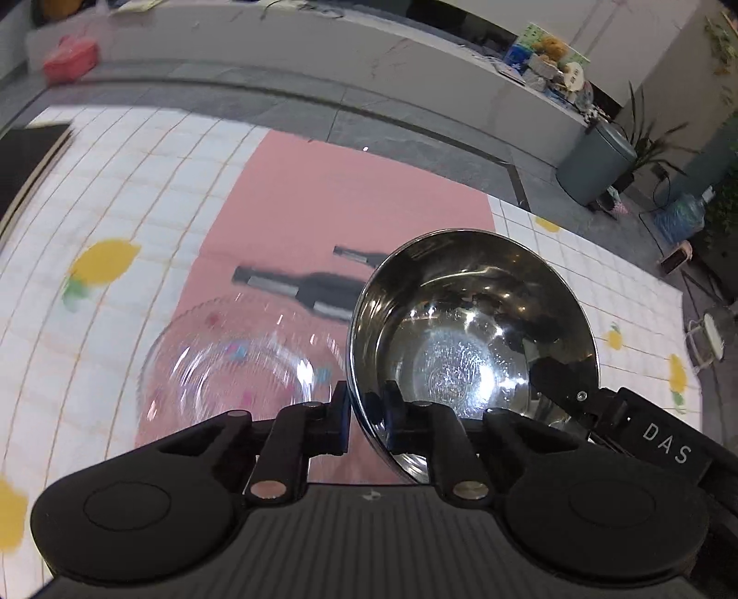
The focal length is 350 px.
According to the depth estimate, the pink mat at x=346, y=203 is 13.5in from the camera.
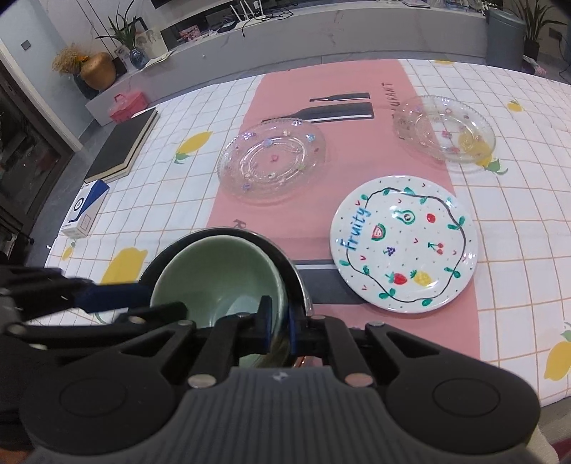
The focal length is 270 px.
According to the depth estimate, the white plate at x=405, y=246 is 9.0in from the camera.
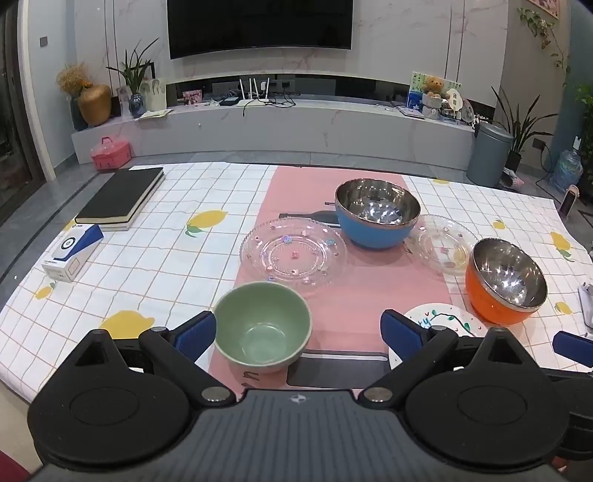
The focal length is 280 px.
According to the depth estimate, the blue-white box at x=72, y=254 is 13.1in from the camera.
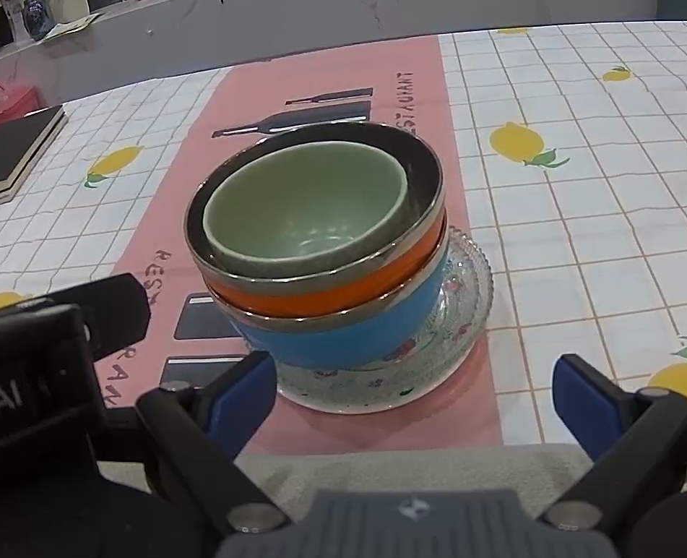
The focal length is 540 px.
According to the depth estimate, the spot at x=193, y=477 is 2.7in from the camera.
